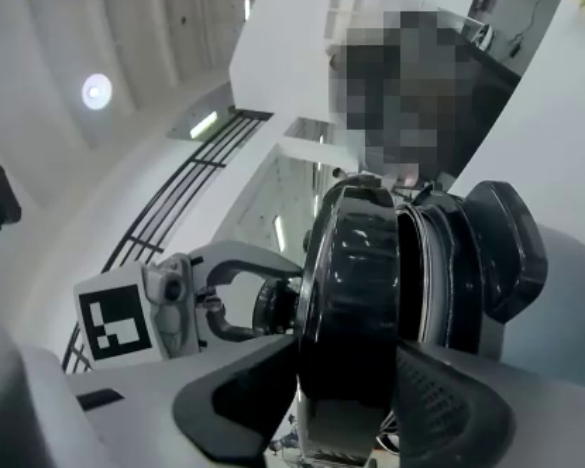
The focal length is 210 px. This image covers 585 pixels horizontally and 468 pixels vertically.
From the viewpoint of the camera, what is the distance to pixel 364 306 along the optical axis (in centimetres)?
8.2

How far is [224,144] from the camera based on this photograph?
13.338 feet

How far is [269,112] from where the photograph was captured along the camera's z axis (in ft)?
13.65

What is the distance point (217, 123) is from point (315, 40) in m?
3.41

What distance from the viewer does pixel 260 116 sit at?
4.44m

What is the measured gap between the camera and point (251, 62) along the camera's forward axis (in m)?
3.36

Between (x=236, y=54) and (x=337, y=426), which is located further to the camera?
(x=236, y=54)

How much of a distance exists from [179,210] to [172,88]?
427.5 centimetres

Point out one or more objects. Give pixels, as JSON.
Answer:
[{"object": "rice cooker", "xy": [571, 322]}]

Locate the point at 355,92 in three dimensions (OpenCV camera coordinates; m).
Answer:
(0.198, -0.494, 0.635)

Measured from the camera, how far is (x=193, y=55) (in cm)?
493.2

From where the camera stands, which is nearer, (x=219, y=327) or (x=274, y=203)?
(x=219, y=327)

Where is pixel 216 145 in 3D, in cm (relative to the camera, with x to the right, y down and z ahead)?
(-152.8, -169.0, 404.9)

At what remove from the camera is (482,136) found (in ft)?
1.56

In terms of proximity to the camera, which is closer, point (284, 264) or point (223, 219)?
point (284, 264)

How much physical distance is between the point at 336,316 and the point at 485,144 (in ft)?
1.69

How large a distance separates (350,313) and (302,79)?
4.25 metres

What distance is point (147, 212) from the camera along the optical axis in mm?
3308
